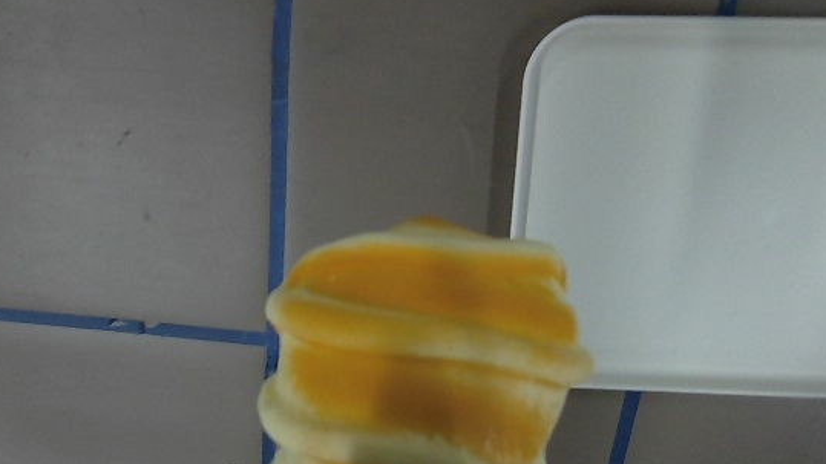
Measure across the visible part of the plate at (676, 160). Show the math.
Physical size ≈ 22.4 cm
Edges: (672, 17), (672, 389)
Apparent size = 389 − 17 = 372 px
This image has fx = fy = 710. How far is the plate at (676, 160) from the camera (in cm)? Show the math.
Distance = focal length × physical size / apparent size = 710 × 22.4 / 372 = 42.8 cm
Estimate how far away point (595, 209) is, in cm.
42.0
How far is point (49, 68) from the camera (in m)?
0.419
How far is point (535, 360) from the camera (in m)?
0.147
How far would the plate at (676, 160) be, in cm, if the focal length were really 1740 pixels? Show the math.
Distance = focal length × physical size / apparent size = 1740 × 22.4 / 372 = 104.8 cm
